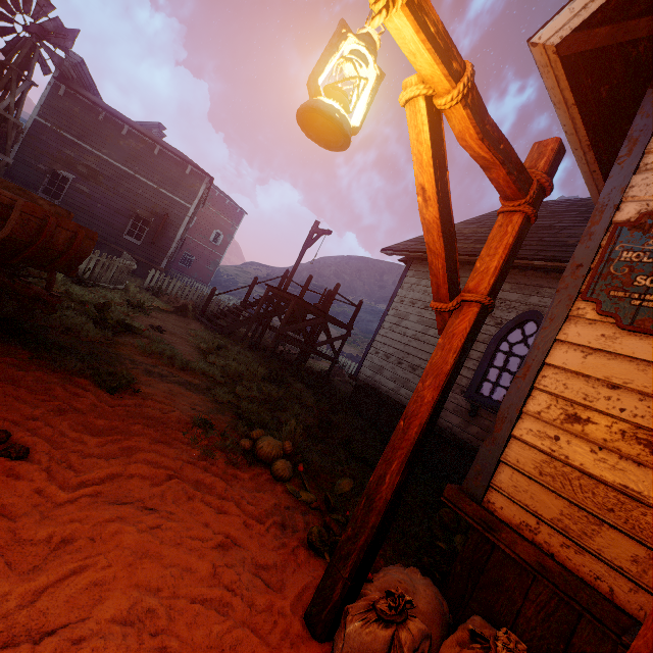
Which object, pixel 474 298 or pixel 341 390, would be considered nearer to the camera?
pixel 474 298

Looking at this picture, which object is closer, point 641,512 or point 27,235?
point 641,512

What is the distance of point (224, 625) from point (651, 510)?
2.52 m

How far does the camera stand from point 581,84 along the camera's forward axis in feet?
10.5

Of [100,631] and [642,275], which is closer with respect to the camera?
[100,631]

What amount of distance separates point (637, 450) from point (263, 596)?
253 centimetres

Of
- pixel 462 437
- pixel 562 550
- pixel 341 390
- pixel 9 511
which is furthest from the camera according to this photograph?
pixel 341 390

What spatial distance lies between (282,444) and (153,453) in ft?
4.66

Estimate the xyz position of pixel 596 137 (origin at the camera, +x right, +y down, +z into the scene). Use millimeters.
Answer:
(2995, -2100, 3623)

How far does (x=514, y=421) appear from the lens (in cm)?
261

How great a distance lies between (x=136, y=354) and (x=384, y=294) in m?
69.9

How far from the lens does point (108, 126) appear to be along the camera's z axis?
56.2 feet

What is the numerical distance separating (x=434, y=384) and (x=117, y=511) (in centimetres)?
219

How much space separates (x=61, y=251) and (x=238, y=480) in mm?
3155

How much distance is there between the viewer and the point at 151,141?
17984 mm

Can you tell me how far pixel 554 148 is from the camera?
2.04 m

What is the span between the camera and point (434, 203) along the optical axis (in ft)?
5.91

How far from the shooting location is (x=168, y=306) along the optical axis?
1090 centimetres

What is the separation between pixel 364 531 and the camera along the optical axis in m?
1.94

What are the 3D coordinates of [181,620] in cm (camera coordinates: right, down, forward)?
(-75, 151, 168)

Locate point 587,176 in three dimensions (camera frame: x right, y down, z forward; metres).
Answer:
(3.24, -1.87, 4.06)

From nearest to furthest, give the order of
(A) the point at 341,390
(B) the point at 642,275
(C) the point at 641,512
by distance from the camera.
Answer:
(C) the point at 641,512
(B) the point at 642,275
(A) the point at 341,390

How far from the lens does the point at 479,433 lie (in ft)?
21.8
